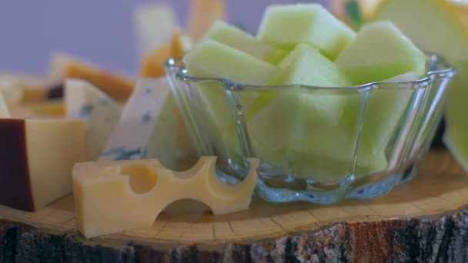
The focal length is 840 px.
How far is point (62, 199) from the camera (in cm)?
38.0
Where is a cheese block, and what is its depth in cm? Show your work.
Location: (148, 193)
Endpoints: (75, 199), (256, 182)
Size in the image = sqrt((256 - 75)**2 + (199 - 182)**2) = 182 px
Real size ~ 7.5 cm
Distance = focal length * real size / size in the image = 840 * 7.5 / 182 = 34.6 cm
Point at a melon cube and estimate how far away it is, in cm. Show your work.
Location: (296, 101)
Endpoints: (254, 147), (332, 63)
Size in the image = sqrt((332 - 254)**2 + (147 - 63)**2) = 115 px
Real size ~ 4.8 cm
Distance = focal length * real size / size in the image = 840 * 4.8 / 115 = 35.1 cm
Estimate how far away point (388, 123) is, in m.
0.357
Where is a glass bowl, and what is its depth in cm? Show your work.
Location: (313, 131)
Endpoints: (188, 128), (433, 133)
Size in the image = sqrt((433 - 188)**2 + (133 - 128)**2) = 245 px
Real size ~ 10.5 cm
Distance = focal length * real size / size in the image = 840 * 10.5 / 245 = 36.0 cm
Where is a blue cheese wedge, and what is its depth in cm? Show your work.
Location: (148, 127)
Endpoints: (138, 158), (165, 79)
Size in the image = sqrt((165 - 138)**2 + (158 - 79)**2) = 83 px
Real size ~ 4.2 cm
Distance = focal length * real size / size in the image = 840 * 4.2 / 83 = 42.5 cm
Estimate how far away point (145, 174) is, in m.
0.350
